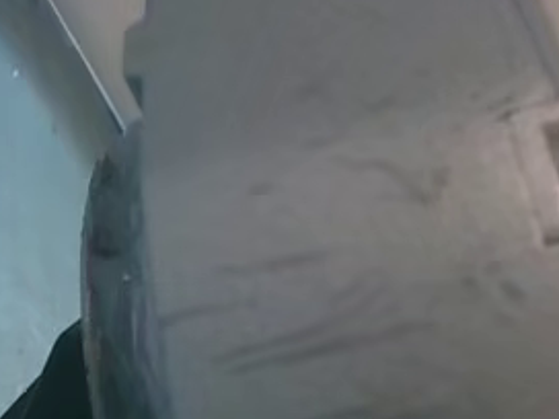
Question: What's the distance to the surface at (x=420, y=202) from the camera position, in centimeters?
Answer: 6.1 cm

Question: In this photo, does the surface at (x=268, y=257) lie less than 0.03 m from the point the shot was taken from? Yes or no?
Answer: no

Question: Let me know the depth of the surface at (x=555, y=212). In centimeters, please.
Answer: 6.1 cm

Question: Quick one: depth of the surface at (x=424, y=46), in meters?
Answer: 0.067 m

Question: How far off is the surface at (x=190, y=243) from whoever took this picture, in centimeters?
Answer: 6.2 cm

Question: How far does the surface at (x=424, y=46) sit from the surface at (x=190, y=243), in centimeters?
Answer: 2.5 cm

